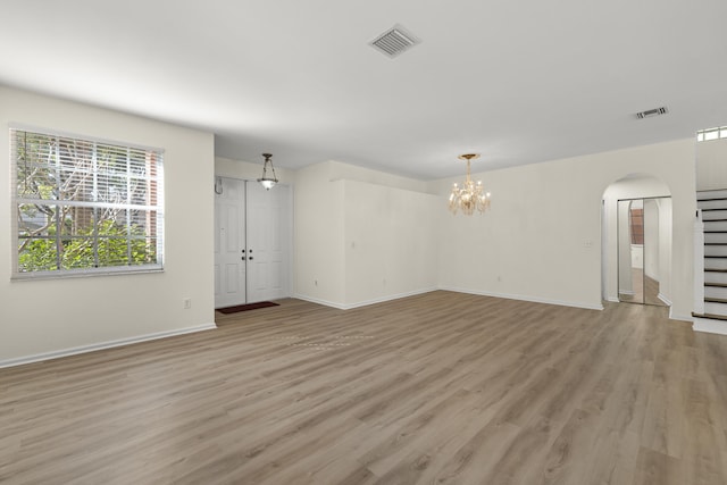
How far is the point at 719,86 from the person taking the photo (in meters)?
3.28

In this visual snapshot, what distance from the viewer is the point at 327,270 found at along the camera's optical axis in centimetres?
625

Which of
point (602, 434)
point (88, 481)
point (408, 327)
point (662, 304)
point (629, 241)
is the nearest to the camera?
point (88, 481)

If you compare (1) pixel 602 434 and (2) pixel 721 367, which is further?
(2) pixel 721 367

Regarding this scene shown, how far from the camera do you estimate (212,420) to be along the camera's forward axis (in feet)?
7.51

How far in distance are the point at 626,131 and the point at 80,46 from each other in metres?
6.53

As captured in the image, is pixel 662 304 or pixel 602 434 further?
pixel 662 304

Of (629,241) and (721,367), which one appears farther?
(629,241)

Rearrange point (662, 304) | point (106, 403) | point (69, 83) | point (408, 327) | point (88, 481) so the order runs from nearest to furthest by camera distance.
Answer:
point (88, 481), point (106, 403), point (69, 83), point (408, 327), point (662, 304)

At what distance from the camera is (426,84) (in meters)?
3.23

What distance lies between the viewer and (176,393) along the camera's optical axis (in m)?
2.71

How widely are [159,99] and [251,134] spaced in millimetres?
1356

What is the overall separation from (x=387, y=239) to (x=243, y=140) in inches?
134

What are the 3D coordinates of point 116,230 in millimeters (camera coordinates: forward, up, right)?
(3916, 157, -3103)

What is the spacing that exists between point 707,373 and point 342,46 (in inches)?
182

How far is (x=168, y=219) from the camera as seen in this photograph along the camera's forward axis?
422 centimetres

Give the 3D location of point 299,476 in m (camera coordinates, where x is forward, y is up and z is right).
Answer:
(1.75, -1.31, -0.36)

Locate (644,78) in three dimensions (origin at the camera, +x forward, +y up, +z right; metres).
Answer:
(3.10, 1.63, 2.80)

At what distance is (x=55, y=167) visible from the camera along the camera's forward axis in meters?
3.51

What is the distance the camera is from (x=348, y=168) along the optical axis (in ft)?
21.4

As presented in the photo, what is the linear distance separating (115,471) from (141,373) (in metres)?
1.57

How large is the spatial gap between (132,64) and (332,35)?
6.17ft

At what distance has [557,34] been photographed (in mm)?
2422
